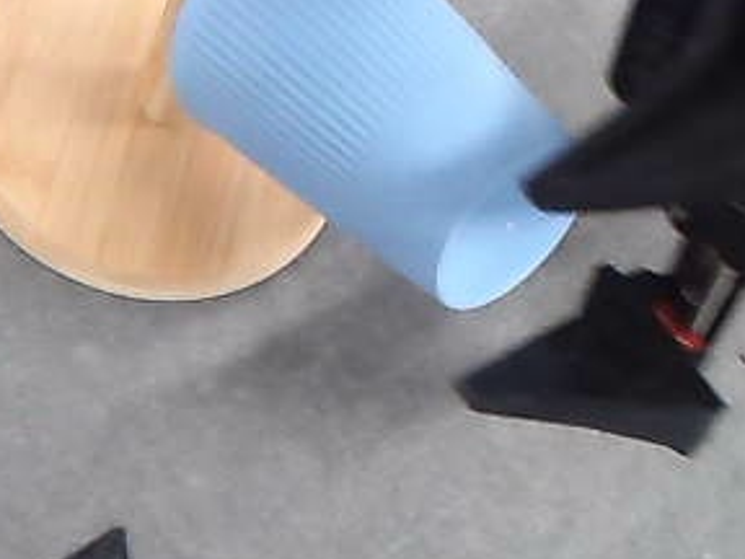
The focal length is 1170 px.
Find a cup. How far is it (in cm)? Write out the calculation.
Position in the image: (324, 53)
Edge pixels: (295, 193), (463, 25)
Size in the image = sqrt((463 - 295)**2 + (193 - 25)**2) = 238 px
Real size ~ 6.5 cm
Distance = focal length * real size / size in the image = 1170 * 6.5 / 238 = 32.0 cm
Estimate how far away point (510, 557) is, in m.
0.455
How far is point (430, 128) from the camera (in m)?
0.301
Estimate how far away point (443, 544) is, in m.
0.446
